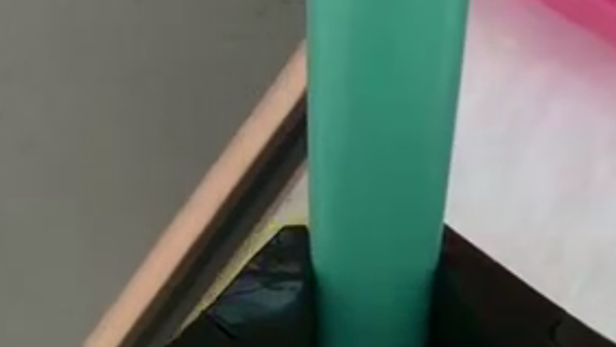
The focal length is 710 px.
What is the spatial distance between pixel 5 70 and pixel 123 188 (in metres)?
0.29

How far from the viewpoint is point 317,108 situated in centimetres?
8.2

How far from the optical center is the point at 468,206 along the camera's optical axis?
36.0 cm

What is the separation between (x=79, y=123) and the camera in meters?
1.21

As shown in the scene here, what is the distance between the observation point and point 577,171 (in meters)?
0.36

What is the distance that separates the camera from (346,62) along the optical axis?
77 mm

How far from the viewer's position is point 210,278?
1.150ft

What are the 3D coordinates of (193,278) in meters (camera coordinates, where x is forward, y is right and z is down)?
(0.350, -0.057, 0.051)

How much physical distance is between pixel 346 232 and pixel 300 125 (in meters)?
0.26

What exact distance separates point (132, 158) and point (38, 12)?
0.30 meters

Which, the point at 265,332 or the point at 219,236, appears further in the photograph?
the point at 219,236

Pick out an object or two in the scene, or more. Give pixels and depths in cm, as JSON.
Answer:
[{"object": "teal-handled spoon", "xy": [385, 73], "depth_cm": 7.7}]

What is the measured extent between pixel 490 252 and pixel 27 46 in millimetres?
1053

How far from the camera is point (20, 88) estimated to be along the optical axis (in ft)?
3.96

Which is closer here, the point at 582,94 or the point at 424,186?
the point at 424,186

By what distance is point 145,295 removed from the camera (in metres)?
0.35

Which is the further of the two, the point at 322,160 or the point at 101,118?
the point at 101,118

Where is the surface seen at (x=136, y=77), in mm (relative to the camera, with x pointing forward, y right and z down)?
(1201, -295, -165)
